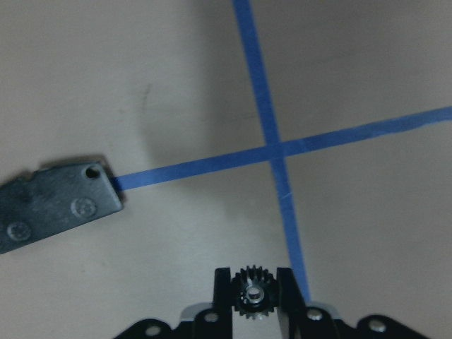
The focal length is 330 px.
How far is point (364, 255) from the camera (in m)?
0.229
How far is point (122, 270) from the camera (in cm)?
21.9
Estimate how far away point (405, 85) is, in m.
0.200
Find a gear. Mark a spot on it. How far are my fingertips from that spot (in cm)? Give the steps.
Where the fingertips would meet: at (253, 287), depth ~ 16.0 cm
Gear: at (255, 286), depth ~ 14.5 cm
Forward = object depth - fingertip depth = 14.5 - 16.0 = -1.5 cm
Right of the fingertips ~ 0.0 cm
Down from the fingertips ~ -0.6 cm
Straight-line distance = sqrt(forward**2 + right**2 + down**2) = sqrt((-1.5)**2 + 0.0**2 + (-0.6)**2) = 1.6 cm
